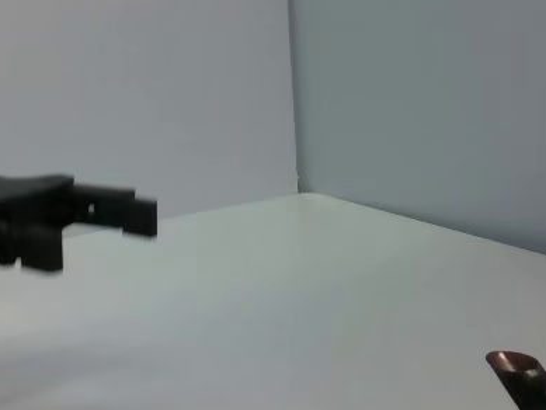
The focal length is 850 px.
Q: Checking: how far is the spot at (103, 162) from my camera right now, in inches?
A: 34.5 in
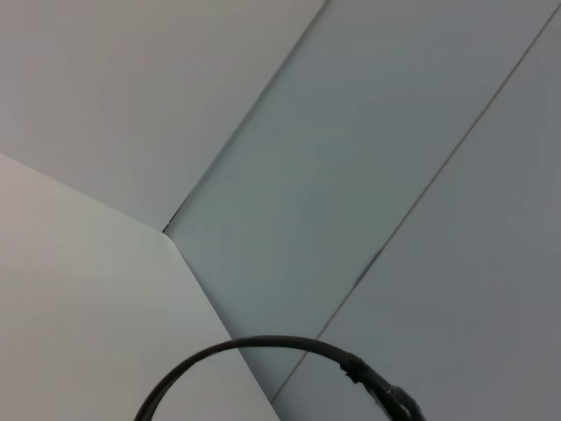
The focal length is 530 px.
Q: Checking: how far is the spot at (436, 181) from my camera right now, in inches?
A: 21.4 in
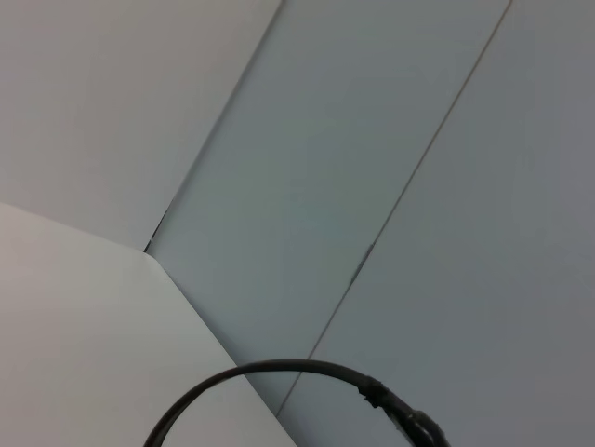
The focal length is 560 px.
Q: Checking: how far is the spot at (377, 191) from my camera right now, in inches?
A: 22.9 in
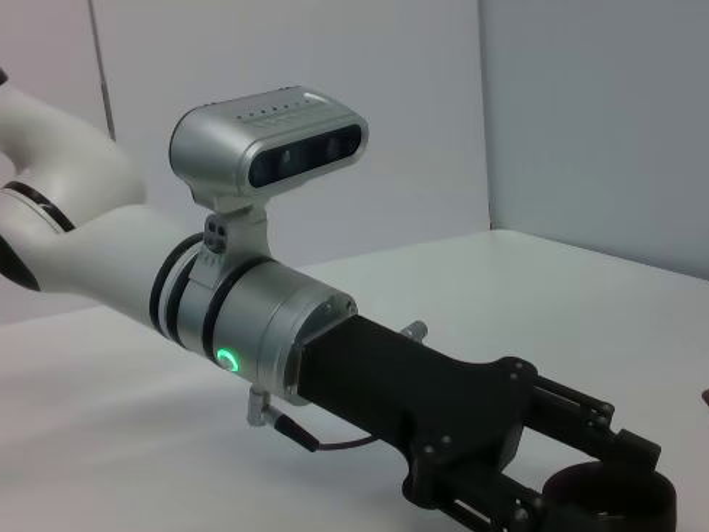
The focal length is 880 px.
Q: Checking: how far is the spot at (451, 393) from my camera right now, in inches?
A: 14.2 in
